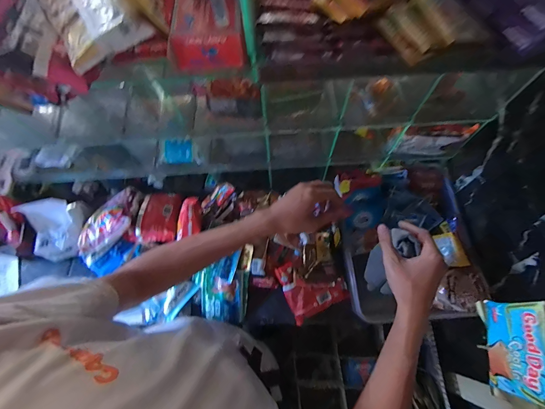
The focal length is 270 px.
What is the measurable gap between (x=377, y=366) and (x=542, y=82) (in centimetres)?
50.7

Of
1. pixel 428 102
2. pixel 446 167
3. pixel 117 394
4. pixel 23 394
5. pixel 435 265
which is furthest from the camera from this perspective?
pixel 446 167

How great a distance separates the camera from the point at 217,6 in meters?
0.349

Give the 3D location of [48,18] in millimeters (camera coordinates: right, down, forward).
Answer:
(-297, -247, 360)

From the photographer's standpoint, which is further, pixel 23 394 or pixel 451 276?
pixel 451 276

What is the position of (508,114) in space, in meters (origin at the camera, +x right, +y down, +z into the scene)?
(0.424, -0.162, 0.486)

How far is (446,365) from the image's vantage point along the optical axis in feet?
2.120

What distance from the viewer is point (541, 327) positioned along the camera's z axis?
22.2 cm

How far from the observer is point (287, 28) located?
340mm

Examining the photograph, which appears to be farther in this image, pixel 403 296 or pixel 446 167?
pixel 446 167

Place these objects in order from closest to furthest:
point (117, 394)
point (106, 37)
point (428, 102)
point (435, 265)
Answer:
point (117, 394), point (106, 37), point (435, 265), point (428, 102)

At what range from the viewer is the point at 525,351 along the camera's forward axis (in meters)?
0.231

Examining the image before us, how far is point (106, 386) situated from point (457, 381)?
0.746 meters

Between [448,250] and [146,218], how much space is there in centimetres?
64.8

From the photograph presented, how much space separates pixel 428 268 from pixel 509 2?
13.32 inches

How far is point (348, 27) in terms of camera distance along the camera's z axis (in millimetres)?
324

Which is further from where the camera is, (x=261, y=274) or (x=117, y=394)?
(x=261, y=274)

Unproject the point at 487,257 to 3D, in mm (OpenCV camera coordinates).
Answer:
(414, 102, 521)

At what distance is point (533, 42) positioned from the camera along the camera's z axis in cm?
29.9

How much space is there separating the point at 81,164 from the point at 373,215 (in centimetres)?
65.3

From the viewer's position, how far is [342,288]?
1.977ft

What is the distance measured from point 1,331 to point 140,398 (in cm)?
12.6

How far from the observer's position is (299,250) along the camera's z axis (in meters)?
0.585
